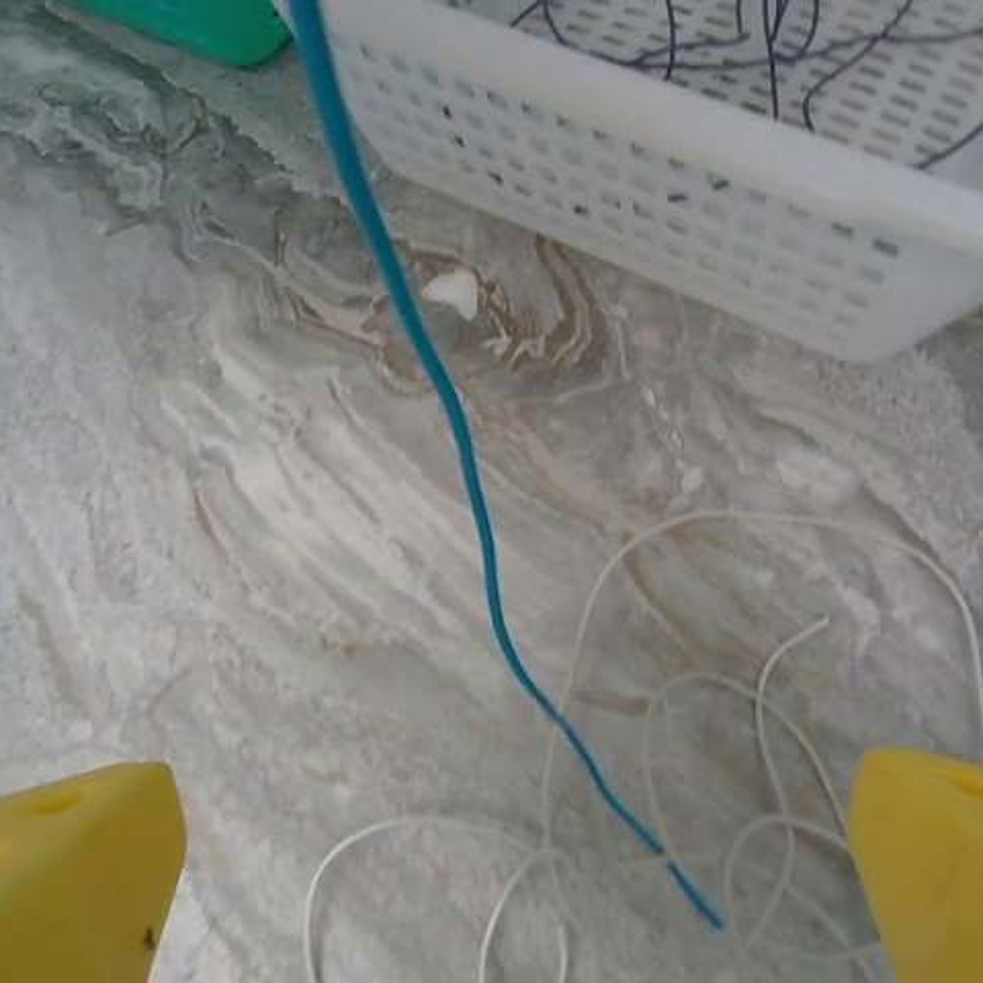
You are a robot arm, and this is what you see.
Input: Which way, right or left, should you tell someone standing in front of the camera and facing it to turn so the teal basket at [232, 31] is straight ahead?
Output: right
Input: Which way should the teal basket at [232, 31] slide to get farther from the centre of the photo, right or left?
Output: left
